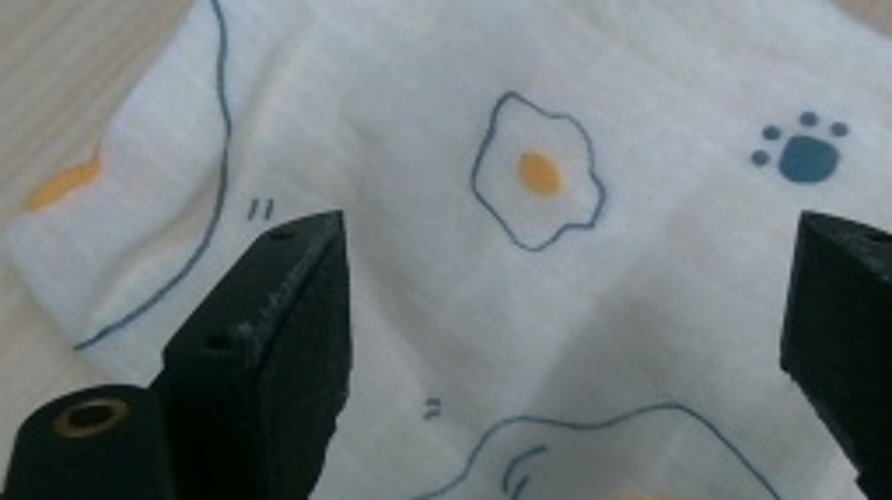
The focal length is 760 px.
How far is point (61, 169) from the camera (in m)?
0.16
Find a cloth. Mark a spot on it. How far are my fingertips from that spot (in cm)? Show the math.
Where the fingertips would meet: pixel (572, 260), depth ≈ 11.2 cm
Cloth: pixel (491, 57), depth ≈ 15.6 cm
Forward = object depth − fingertip depth = 15.6 − 11.2 = 4.4 cm
Right of the fingertips ≈ -1.2 cm
Down from the fingertips ≈ -3.9 cm
Total distance = √(forward² + right² + down²) = √(4.4² + (-1.2)² + (-3.9)²) = 6.0 cm
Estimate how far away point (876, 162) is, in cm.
14.3
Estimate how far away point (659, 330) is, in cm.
14.1
